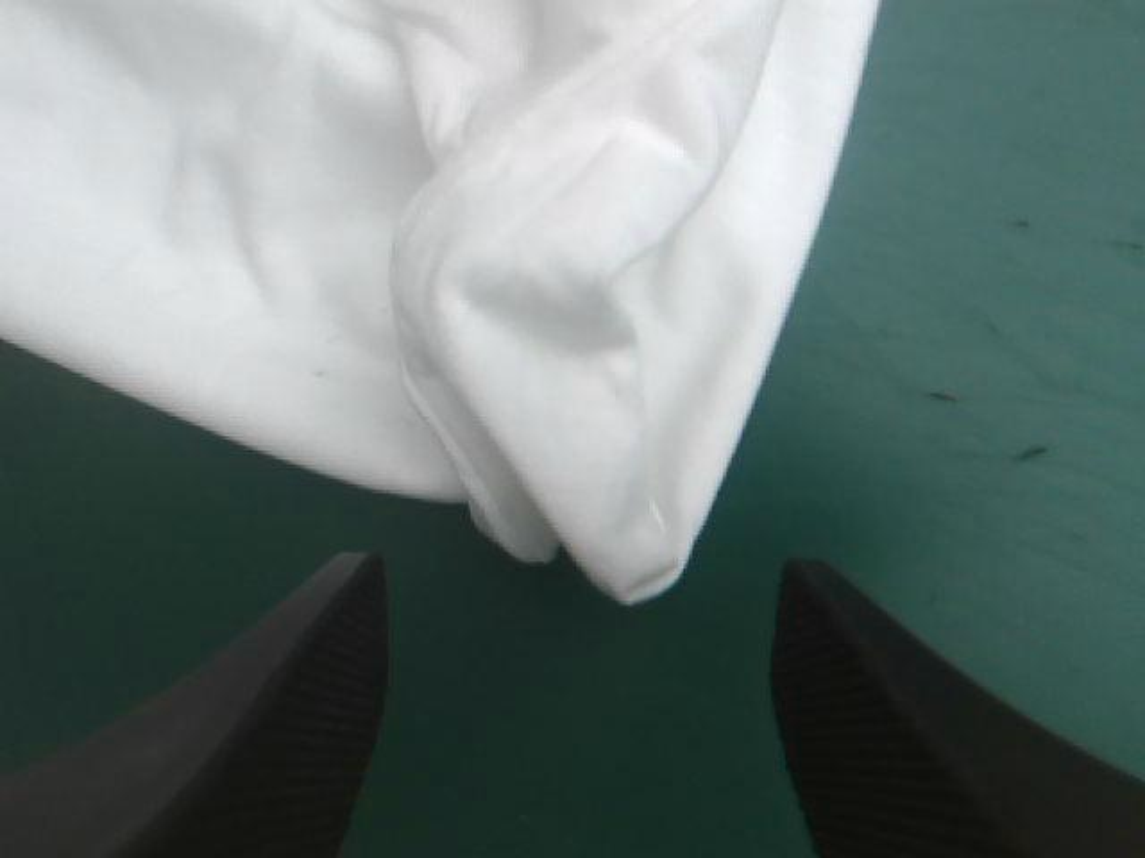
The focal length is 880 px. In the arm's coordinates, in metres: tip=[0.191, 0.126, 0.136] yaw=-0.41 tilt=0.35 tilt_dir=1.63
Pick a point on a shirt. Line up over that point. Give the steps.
Shirt: pixel (610, 447)
Spot straight below the gripper: (607, 564)
Offset right in the image ≈ 0.001 m
Offset up in the image ≈ 0.020 m
Image right, in the arm's axes = (cos(yaw), sin(yaw)) = (cos(-0.41), sin(-0.41)) = (0.917, -0.399)
Image up, in the arm's axes = (-sin(yaw), cos(yaw)) = (0.399, 0.917)
Move = offset right × image right + offset up × image up = 0.001 × (0.917, -0.399) + 0.020 × (0.399, 0.917) = (0.009, 0.018) m
Goal = tip + move = (0.191, 0.126) + (0.009, 0.018) = (0.200, 0.144) m
Distance to move = √(0.009² + 0.018²) = 0.02012 m
Lined up before moving (within 0.02 m)? 0.02012 ≥ 0.02, so no
